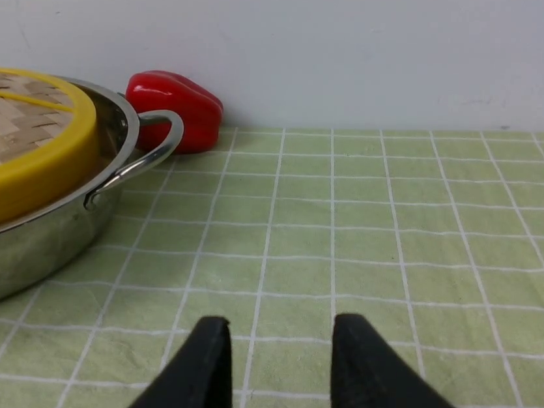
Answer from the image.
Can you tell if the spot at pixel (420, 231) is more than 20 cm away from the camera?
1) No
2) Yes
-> 2
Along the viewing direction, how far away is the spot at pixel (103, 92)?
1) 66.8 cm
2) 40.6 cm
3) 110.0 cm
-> 2
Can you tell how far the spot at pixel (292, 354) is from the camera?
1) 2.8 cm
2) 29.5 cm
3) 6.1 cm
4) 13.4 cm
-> 2
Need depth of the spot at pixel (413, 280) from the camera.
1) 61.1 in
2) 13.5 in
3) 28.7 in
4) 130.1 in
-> 2
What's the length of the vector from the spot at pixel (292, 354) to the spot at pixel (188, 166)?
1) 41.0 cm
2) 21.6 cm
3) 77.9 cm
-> 2
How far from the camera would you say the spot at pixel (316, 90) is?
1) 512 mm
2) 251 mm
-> 1
